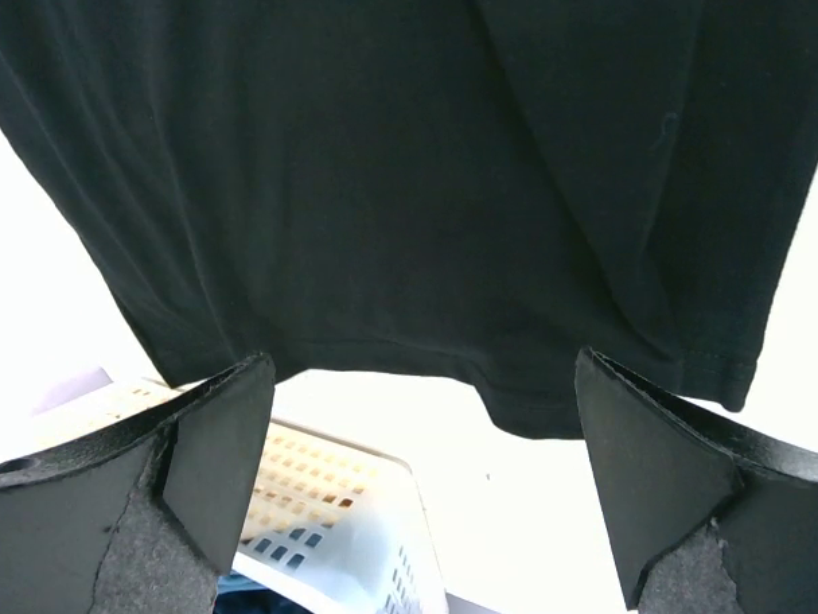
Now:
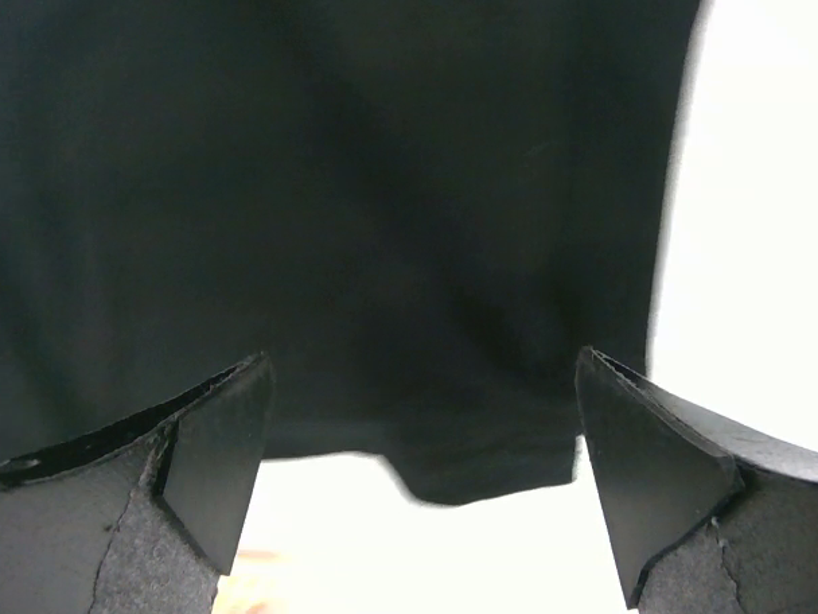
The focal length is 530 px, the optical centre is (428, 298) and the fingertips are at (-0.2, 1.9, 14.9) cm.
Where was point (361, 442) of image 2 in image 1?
[457, 370]
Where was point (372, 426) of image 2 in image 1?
[470, 355]
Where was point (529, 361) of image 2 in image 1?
[633, 318]
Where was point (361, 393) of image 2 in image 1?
[464, 325]
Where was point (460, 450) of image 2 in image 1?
[544, 391]
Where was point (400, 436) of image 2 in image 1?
[492, 370]
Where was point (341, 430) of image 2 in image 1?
[443, 356]
